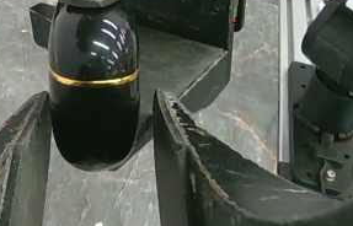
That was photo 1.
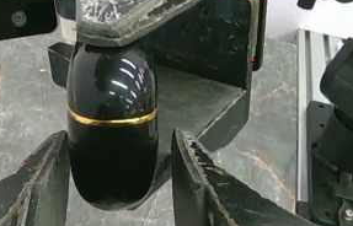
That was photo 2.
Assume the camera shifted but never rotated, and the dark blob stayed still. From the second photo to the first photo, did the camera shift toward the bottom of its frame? yes
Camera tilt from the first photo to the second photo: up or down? up
